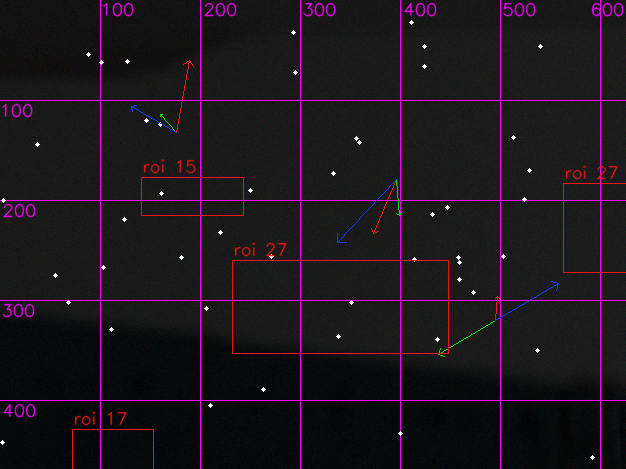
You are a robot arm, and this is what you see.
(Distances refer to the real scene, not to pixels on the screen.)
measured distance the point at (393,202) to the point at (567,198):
5.9 cm
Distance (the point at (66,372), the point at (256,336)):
6.2 cm
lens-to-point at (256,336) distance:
39.0 cm
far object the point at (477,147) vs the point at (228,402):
the point at (477,147)
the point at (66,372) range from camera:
38.7 cm
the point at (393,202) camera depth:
42.0 cm
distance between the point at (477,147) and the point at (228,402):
13.3 cm
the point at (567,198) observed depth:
41.3 cm
